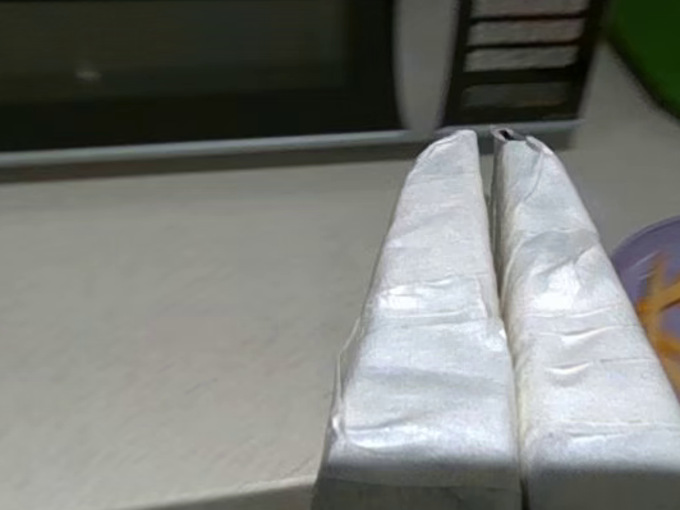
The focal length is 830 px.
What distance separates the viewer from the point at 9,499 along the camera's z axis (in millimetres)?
426

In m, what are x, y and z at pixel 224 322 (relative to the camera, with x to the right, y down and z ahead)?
(-0.066, 0.039, 0.483)

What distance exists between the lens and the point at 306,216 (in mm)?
528

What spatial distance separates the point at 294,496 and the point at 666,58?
0.423 metres

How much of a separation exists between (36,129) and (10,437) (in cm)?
18.5

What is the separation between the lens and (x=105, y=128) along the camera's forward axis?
1.694ft

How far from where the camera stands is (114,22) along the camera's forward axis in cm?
46.0

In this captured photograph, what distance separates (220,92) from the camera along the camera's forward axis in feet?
1.655

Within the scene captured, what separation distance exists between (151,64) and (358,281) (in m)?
0.177

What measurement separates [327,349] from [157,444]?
0.336 feet

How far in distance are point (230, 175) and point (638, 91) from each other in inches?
11.85

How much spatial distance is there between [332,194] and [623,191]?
19.2 cm

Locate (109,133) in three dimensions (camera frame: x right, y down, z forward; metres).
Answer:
(-0.143, -0.076, 0.520)

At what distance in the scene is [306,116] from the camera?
0.520 m

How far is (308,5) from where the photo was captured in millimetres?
460

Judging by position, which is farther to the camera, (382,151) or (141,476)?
(382,151)

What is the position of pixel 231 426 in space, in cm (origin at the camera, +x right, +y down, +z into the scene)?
(-5.6, 9.0, 44.4)

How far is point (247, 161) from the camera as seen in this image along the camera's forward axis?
1.841ft

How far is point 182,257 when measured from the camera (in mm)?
513

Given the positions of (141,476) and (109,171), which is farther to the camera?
(109,171)
